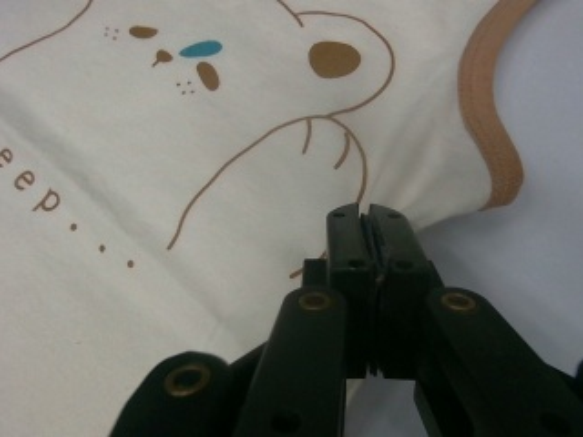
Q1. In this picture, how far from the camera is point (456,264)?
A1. Its depth is about 11.7 centimetres.

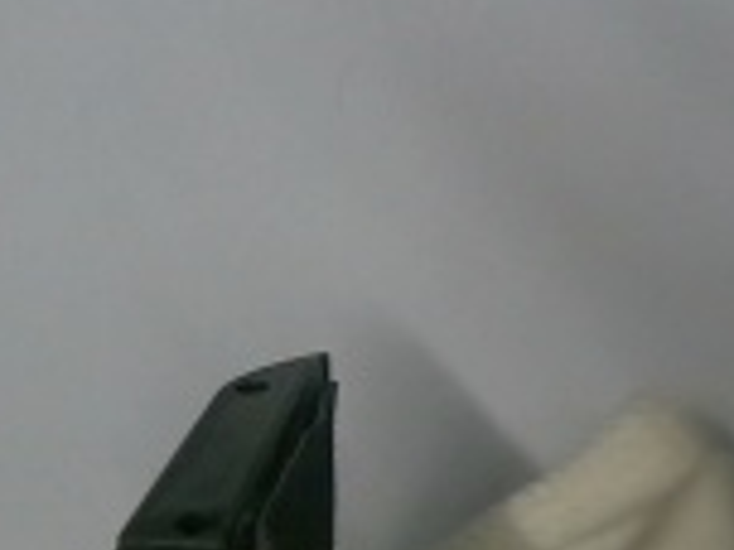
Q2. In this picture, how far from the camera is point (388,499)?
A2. Its depth is about 11.4 centimetres.

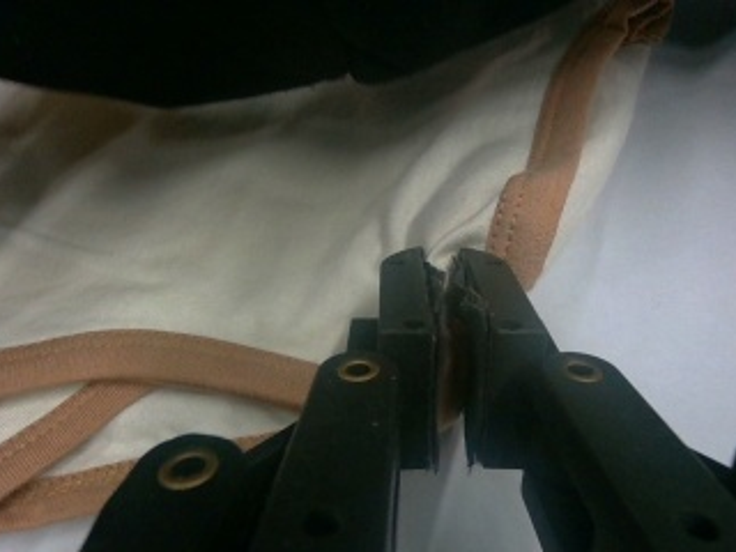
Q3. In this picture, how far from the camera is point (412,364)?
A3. Its depth is about 7.8 centimetres.

